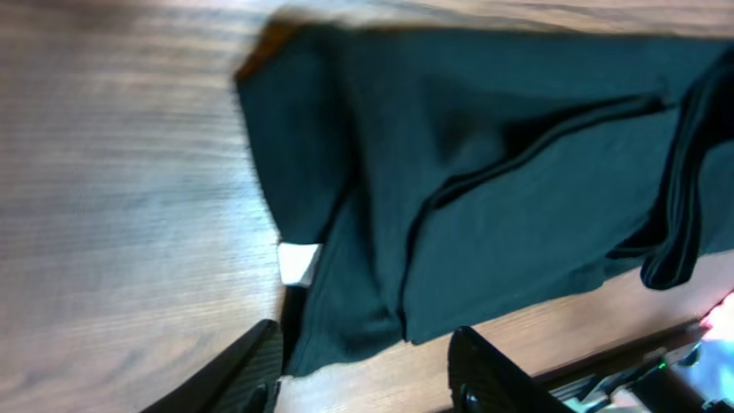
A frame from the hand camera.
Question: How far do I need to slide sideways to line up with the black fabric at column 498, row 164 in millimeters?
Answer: 53 right

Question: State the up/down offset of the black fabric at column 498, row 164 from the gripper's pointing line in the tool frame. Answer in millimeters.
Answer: 22 up

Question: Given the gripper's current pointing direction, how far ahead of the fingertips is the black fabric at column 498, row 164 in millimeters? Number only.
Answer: 71

